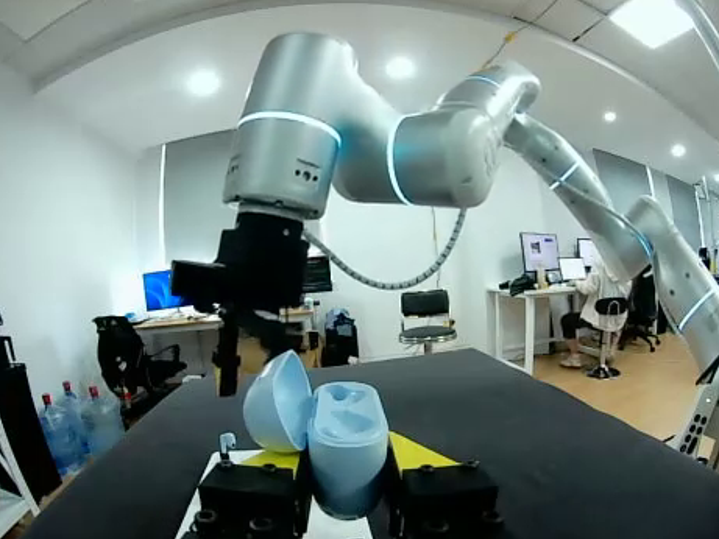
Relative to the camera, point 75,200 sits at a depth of 5.9 feet.
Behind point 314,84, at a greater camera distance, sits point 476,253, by 8.5 feet.
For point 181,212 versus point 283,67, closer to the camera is point 283,67.
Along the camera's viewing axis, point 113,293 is 7.3 feet out.
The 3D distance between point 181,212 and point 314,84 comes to 9.9 feet.
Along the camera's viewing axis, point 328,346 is 8.2 feet out.
